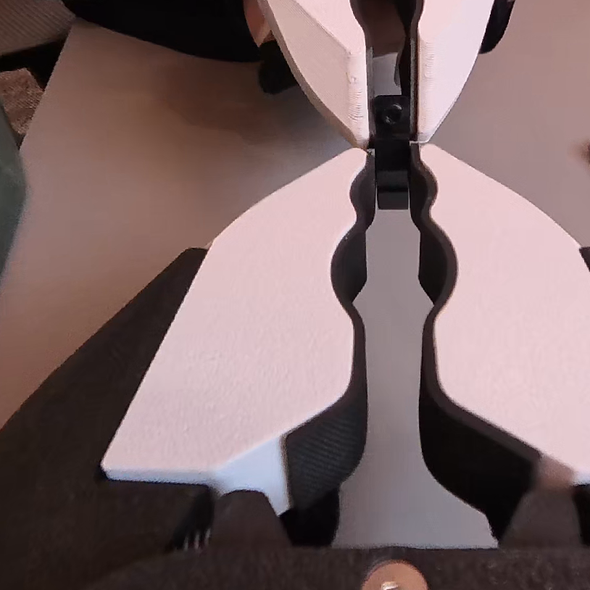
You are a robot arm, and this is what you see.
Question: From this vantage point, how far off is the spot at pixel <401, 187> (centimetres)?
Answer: About 13.4 cm from the camera.

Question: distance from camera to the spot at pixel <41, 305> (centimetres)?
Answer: Close to 26.0 cm.

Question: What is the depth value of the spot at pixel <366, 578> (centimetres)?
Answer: Close to 5.6 cm.

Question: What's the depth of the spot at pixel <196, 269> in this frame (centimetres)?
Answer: It's 9.6 cm away.

